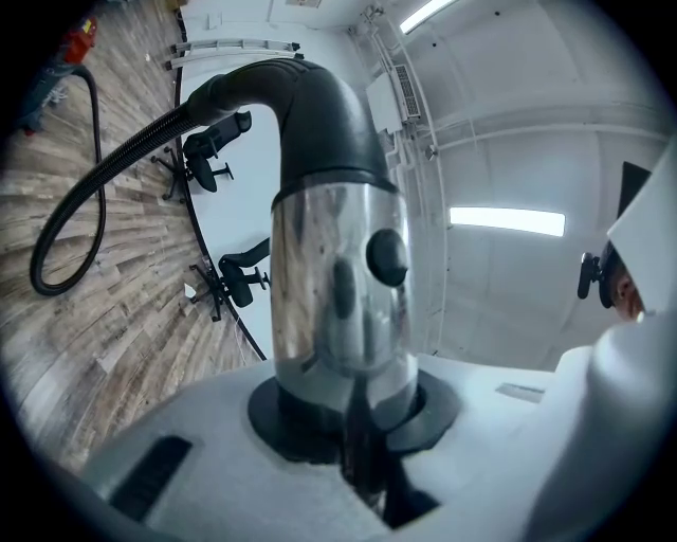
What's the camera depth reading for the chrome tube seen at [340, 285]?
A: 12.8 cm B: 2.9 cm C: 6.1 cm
C
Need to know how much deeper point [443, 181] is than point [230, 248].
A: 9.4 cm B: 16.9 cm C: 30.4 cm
C
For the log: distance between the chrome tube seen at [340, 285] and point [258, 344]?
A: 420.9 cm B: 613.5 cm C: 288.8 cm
C
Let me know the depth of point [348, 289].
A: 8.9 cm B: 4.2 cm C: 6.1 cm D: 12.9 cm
C
